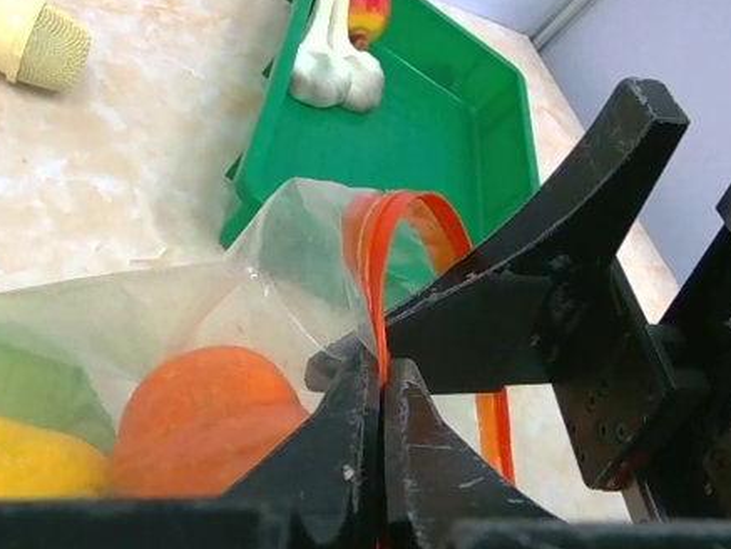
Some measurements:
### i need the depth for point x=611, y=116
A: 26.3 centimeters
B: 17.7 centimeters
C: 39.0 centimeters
B

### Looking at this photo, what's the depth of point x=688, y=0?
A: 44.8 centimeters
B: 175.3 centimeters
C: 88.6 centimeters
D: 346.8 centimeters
C

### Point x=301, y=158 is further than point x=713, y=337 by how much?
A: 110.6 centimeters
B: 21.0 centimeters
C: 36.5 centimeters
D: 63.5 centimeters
C

